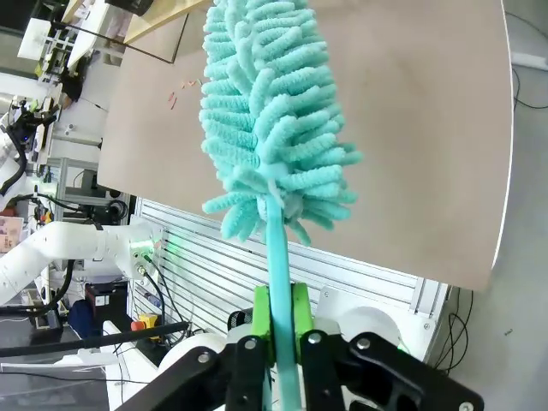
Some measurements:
1. Depth of the fluffy teal duster located at (x=270, y=120) from the viewer (inches)?
5.6 in
2. Depth of the point at (x=120, y=144) from the viewer (inches)?
35.9 in
3. Depth of the point at (x=438, y=278) from the viewer (inches)?
14.1 in
4. Depth of the point at (x=227, y=129) from the viewer (inches)?
6.1 in
